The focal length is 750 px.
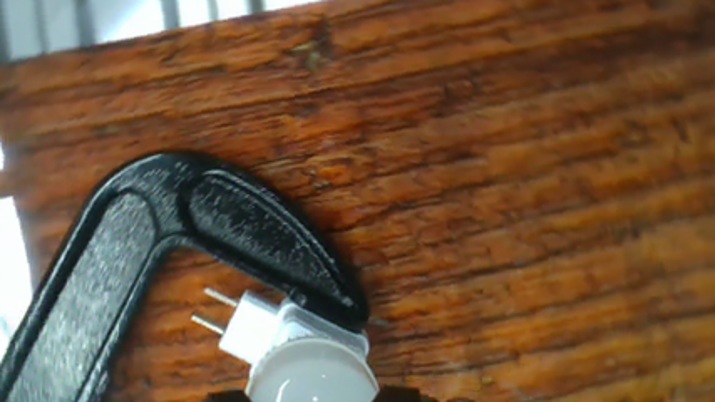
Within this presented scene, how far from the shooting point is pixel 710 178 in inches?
14.48

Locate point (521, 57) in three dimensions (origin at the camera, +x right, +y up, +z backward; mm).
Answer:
(77, 67, -357)

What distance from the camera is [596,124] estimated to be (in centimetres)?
36.2

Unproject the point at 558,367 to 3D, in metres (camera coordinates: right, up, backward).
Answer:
(0.097, -0.081, -0.373)

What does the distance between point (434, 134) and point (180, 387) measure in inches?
6.76

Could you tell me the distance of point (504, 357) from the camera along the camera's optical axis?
37.1cm

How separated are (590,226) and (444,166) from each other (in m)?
0.08

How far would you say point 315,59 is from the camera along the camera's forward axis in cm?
35.1

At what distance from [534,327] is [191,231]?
0.557 feet

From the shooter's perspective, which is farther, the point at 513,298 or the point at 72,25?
the point at 513,298

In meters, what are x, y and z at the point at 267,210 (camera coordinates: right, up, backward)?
(-0.041, -0.004, -0.342)

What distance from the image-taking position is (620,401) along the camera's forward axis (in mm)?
376

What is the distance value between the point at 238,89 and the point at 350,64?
0.05 m

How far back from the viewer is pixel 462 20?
1.160 ft

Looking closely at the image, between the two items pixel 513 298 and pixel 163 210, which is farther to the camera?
pixel 513 298

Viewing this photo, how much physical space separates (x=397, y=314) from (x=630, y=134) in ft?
0.46

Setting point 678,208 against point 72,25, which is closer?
point 72,25

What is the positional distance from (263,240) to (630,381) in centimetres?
19.1

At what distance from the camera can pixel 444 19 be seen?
353 mm

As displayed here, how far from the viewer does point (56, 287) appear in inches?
13.49

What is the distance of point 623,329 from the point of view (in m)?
0.37
